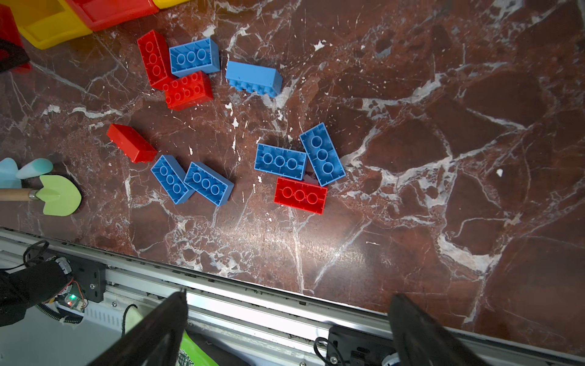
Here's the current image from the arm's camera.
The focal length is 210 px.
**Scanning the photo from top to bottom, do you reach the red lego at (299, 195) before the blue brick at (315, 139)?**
no

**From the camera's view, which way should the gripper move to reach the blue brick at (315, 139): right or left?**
right

